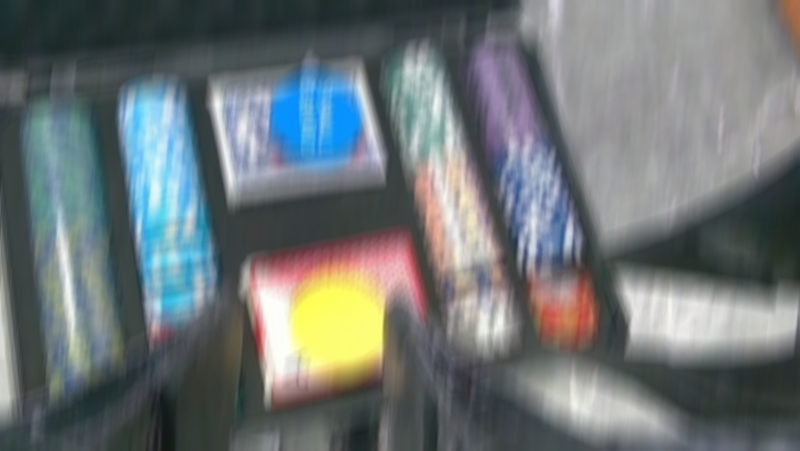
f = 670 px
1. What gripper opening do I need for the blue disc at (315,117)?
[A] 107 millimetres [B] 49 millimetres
[B] 49 millimetres
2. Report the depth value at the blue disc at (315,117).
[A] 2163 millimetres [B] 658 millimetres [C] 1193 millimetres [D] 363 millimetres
[D] 363 millimetres
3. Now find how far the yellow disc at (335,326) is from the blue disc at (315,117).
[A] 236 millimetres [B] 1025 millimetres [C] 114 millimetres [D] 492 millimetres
[C] 114 millimetres
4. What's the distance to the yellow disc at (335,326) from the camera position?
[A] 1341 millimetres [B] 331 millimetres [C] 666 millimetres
[B] 331 millimetres
